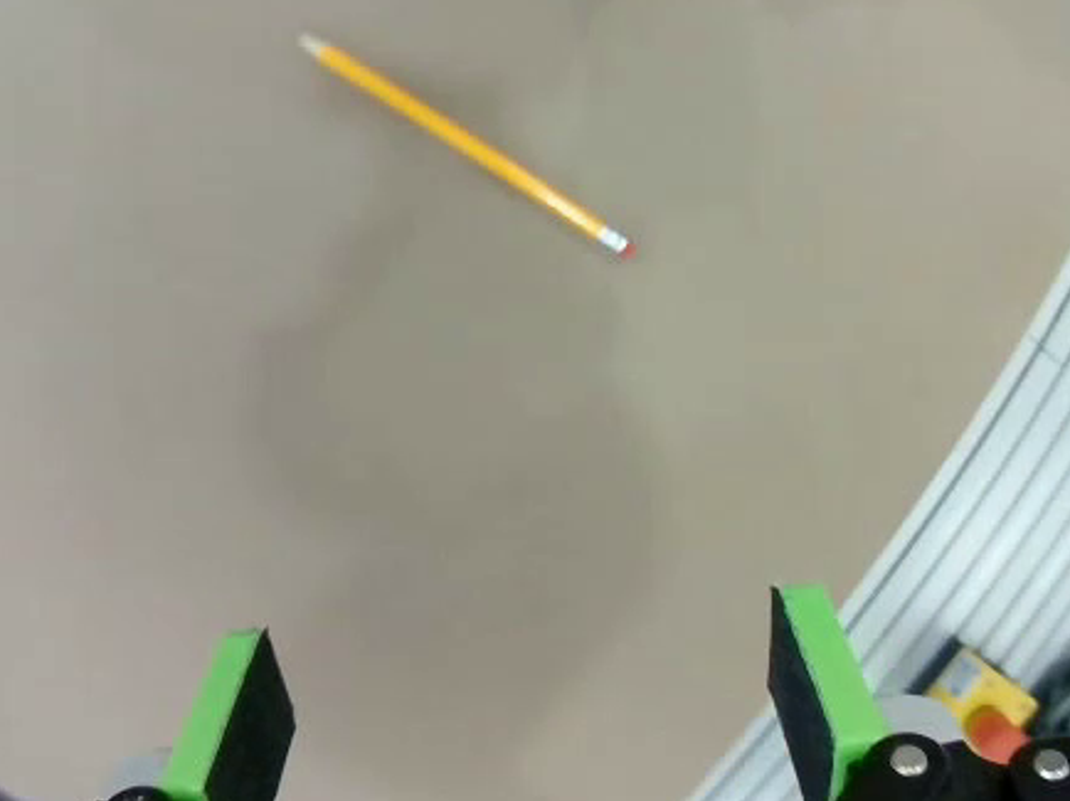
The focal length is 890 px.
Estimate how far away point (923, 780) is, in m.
0.089
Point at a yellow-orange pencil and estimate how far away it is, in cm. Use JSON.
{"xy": [329, 55], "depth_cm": 38.8}
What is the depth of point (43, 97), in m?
0.387
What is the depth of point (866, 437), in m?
0.442
